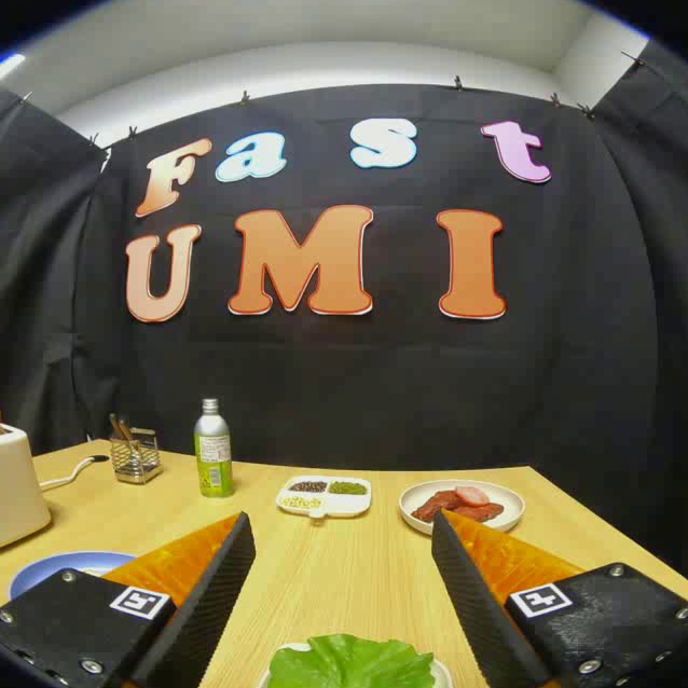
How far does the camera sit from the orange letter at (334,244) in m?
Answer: about 0.816 m
